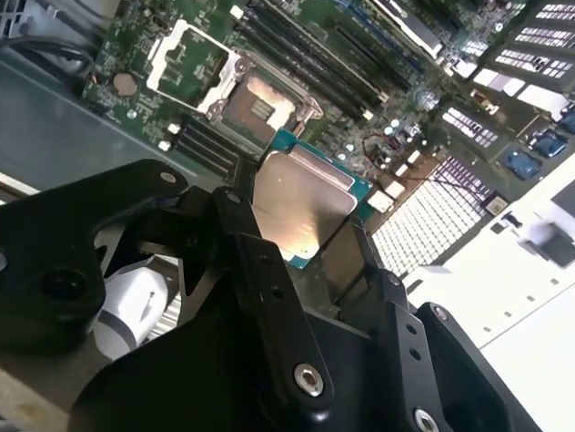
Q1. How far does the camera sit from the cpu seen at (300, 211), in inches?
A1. 5.6 in

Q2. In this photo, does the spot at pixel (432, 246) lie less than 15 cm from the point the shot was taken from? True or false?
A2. False

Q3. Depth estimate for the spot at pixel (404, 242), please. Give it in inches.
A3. 12.7 in

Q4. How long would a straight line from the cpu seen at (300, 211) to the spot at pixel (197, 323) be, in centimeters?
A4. 7.7 cm

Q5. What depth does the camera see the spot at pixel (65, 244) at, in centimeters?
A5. 6.8 cm

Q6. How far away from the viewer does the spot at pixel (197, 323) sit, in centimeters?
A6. 7.3 cm

